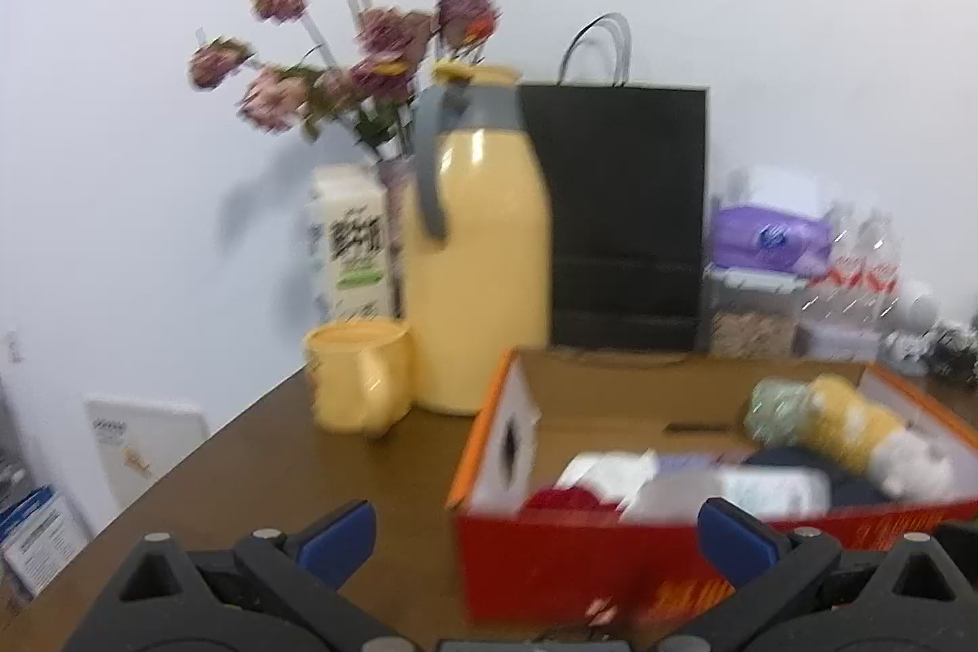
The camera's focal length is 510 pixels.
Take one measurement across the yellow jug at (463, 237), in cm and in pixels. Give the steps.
Physical size: about 13.1 cm
Edge pixels: (402, 237), (549, 237)
Size in pixels = 549 - 402 = 147 px
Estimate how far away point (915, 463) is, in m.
0.246
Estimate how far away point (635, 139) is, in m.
0.493
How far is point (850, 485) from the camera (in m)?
0.279
